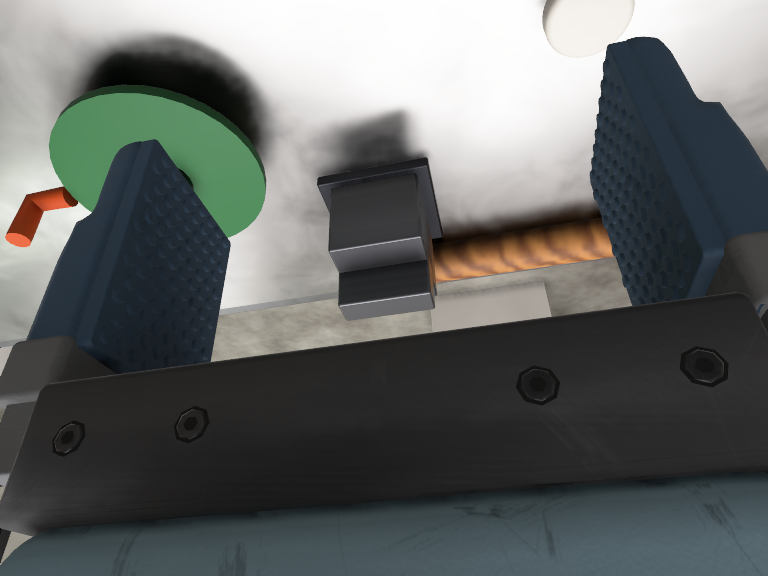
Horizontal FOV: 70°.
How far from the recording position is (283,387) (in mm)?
70

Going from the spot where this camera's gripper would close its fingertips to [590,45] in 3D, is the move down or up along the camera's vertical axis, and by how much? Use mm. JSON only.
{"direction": "up", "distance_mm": 110}

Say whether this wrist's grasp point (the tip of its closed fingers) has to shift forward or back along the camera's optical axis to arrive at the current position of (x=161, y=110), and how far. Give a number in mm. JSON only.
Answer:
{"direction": "forward", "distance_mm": 212}

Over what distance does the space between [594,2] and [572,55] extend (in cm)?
3.1

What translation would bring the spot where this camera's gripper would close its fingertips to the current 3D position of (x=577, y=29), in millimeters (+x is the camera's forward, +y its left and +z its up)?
(178, -108, 115)

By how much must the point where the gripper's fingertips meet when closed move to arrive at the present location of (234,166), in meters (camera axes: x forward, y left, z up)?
(0.250, 0.104, 0.054)

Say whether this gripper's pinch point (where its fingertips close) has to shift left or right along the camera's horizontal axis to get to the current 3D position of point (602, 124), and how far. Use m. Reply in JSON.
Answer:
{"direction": "right", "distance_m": 0.045}

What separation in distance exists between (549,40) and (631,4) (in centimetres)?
4.4

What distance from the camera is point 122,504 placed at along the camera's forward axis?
2.58 inches

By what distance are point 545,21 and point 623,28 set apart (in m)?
0.044

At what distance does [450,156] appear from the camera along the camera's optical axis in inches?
16.70

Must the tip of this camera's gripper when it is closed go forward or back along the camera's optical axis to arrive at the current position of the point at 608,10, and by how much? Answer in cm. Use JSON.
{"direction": "forward", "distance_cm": 16.9}

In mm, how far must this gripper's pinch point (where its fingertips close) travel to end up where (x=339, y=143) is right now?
296

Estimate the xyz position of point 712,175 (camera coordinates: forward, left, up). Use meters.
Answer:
(0.081, -0.049, 0.017)

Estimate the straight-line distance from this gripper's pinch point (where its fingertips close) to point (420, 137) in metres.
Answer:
0.294

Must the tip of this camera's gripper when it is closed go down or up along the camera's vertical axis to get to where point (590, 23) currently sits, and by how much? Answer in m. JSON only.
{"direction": "up", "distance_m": 0.117}

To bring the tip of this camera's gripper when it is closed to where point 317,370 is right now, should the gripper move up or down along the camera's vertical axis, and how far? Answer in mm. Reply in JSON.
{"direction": "down", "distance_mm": 41}

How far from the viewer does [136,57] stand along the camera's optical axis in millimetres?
350

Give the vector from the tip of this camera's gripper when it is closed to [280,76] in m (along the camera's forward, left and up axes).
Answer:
(0.235, 0.069, 0.111)

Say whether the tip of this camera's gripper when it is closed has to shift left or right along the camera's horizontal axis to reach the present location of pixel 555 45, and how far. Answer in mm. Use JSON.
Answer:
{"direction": "right", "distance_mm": 98}
